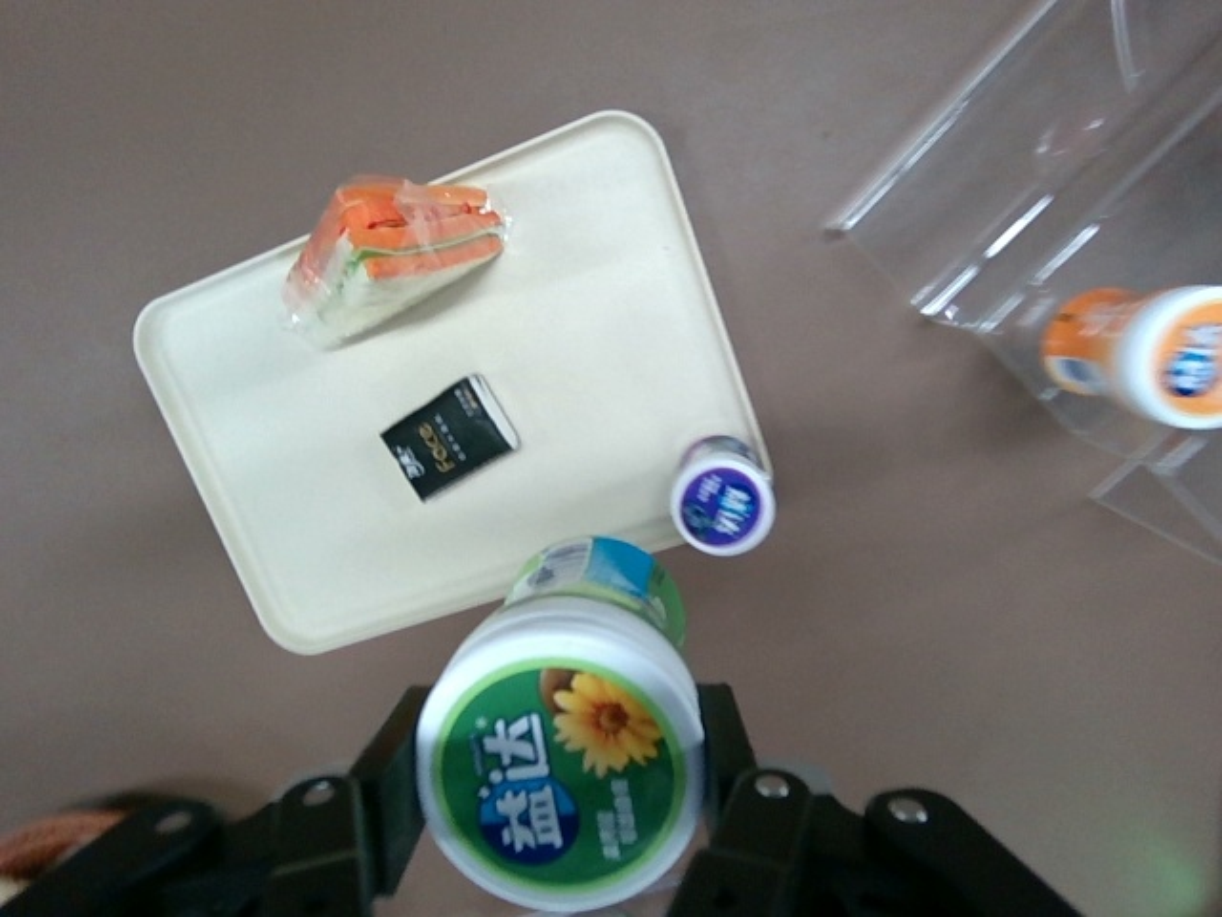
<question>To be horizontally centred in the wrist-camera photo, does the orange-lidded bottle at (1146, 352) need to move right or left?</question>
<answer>Left</answer>
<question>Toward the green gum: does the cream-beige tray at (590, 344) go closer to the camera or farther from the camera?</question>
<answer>Closer</answer>
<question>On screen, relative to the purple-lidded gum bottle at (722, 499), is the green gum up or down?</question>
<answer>Down</answer>
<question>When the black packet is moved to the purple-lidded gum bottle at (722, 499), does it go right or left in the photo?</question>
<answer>Right</answer>
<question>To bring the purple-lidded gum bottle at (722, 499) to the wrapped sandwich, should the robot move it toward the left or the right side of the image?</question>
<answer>Left</answer>
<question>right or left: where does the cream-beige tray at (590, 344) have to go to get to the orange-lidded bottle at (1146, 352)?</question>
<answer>Right</answer>
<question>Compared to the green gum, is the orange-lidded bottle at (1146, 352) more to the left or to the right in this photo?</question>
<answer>Right</answer>
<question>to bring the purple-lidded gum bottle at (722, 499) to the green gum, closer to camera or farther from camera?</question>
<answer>Closer</answer>
